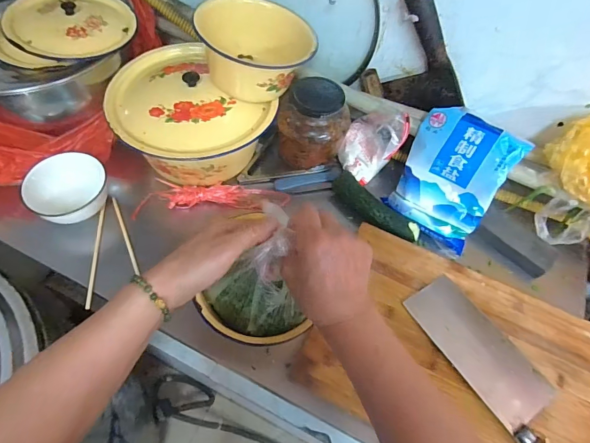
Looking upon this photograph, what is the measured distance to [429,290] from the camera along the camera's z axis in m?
0.521

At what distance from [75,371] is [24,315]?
0.351 m

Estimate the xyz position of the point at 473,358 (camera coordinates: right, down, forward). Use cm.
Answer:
(22.5, 17.3, 47.8)

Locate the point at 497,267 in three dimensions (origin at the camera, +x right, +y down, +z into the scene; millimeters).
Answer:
(305, 70, 572)

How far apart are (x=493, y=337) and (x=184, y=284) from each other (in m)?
0.409

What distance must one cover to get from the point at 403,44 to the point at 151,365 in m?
1.096

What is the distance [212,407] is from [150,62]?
1.026 meters

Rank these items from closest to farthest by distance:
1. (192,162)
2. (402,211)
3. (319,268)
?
(319,268), (192,162), (402,211)

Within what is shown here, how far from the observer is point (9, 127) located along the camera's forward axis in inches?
21.10

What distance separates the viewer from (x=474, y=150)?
541 millimetres

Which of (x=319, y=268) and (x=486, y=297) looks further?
(x=486, y=297)

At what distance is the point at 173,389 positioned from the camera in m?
1.212

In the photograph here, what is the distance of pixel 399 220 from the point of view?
0.576m

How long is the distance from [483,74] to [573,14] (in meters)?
0.117

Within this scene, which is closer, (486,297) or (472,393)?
(472,393)

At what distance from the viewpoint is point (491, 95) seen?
1.885 ft

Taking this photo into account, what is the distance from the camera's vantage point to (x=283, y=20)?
0.548 meters

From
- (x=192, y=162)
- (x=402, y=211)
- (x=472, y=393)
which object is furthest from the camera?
(x=402, y=211)

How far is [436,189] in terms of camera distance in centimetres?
57.3

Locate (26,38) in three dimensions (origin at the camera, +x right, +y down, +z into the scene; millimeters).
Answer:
(-364, -247, 490)

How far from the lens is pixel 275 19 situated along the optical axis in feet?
1.792

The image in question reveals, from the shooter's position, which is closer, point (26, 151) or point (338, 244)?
point (338, 244)

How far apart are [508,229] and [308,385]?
393 millimetres
